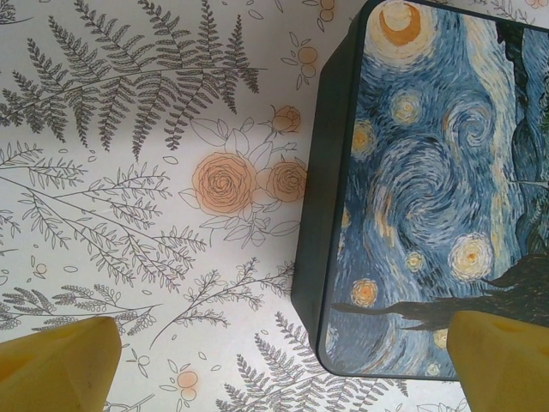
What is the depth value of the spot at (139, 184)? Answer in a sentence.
It's about 20.7 centimeters away.

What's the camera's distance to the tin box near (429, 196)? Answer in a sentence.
I'd say 15.3 centimeters.

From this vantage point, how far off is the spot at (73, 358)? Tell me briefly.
Somewhere near 7.4 centimeters.

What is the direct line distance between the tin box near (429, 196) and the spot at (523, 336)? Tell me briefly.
Estimated: 8.7 centimeters.

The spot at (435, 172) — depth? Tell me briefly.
Somewhere near 15.2 centimeters.

